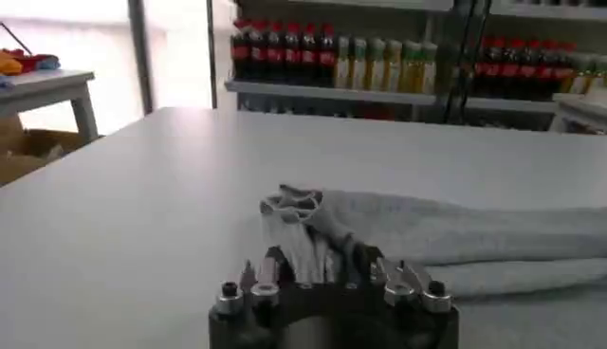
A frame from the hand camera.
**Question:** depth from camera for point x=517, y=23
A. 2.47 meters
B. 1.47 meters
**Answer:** B

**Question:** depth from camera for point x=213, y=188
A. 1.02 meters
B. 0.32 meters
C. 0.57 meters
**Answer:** B

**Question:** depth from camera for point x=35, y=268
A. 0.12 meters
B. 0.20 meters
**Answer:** B

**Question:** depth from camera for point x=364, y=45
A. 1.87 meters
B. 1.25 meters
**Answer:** B

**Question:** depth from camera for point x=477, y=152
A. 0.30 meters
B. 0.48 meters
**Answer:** B

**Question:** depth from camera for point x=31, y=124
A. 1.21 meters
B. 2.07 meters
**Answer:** B

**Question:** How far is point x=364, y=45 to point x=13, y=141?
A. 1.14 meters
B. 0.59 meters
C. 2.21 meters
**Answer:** C

